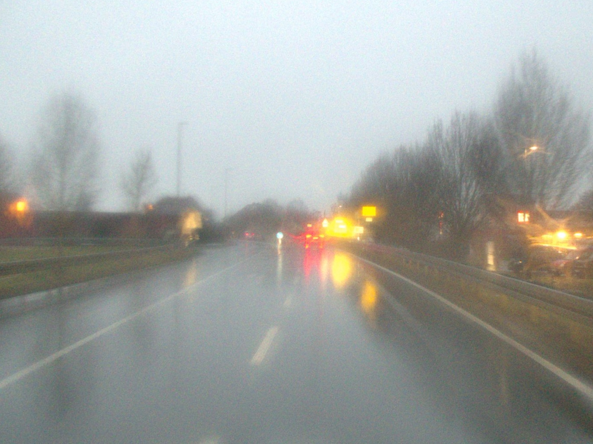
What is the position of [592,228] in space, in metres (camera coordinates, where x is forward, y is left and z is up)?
(34.71, -15.02, -0.29)

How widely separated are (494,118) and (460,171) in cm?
1014

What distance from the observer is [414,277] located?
2089cm

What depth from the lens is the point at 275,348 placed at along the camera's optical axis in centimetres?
918

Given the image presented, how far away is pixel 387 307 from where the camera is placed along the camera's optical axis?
47959 mm

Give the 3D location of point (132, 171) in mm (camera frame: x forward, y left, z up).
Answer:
(46346, 10685, 3165)

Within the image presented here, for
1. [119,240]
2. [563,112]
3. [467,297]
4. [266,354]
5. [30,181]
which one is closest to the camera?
[266,354]

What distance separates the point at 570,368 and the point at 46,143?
2842 cm

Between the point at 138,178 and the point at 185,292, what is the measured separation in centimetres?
2693

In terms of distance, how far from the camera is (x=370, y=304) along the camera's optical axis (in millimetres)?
48101

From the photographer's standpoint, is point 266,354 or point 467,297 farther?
point 467,297

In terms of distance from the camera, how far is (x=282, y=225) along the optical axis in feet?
229

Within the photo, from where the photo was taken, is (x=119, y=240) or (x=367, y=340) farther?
(x=119, y=240)

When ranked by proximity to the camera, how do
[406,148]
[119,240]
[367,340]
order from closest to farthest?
[406,148] < [367,340] < [119,240]

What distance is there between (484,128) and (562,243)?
4.31 metres

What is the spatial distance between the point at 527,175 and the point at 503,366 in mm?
10787

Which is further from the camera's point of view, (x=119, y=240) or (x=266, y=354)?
(x=119, y=240)

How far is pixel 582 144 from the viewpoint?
847 inches

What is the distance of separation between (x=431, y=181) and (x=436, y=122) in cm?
273

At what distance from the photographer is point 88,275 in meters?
25.0

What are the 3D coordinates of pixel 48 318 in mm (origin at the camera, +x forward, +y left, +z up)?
(30785, 10694, -3964)

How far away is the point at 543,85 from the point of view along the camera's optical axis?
2235cm

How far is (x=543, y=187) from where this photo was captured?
69.0 feet
